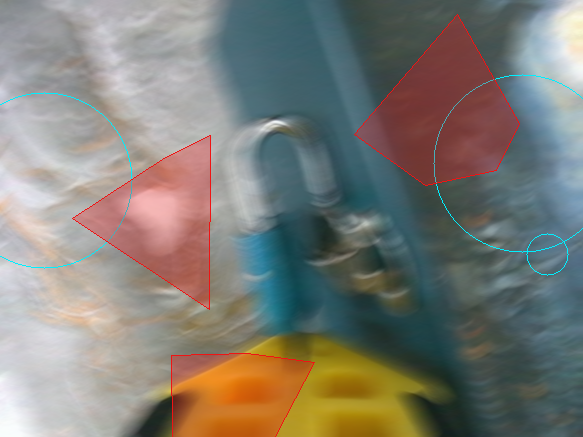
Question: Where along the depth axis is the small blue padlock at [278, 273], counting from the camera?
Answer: About 78 mm.

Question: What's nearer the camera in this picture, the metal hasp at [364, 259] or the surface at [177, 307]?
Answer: The metal hasp at [364, 259].

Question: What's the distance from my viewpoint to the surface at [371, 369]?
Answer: About 72 mm.

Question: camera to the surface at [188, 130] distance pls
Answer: About 121 mm.

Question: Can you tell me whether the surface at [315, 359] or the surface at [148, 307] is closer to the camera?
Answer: The surface at [315, 359].

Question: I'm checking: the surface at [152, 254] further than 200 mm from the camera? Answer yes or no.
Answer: No.

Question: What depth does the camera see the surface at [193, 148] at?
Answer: About 121 mm.

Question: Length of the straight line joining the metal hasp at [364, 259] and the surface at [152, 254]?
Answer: About 71 mm.

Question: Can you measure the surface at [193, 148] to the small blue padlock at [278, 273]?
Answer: About 64 mm.

